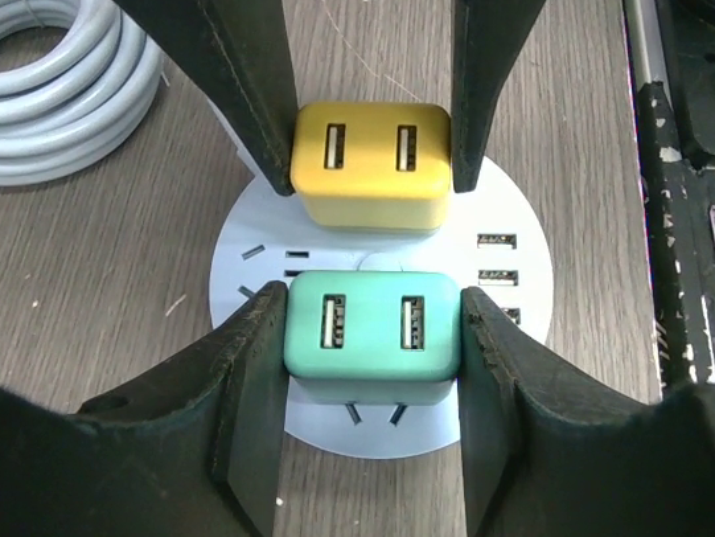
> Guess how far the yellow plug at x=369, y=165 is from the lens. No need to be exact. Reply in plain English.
In camera coordinates, the yellow plug at x=369, y=165 has a depth of 141 mm.
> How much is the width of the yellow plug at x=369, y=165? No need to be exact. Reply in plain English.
Width-wise, the yellow plug at x=369, y=165 comes in at 39 mm.
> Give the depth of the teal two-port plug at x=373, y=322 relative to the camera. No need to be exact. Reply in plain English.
The depth of the teal two-port plug at x=373, y=322 is 129 mm.
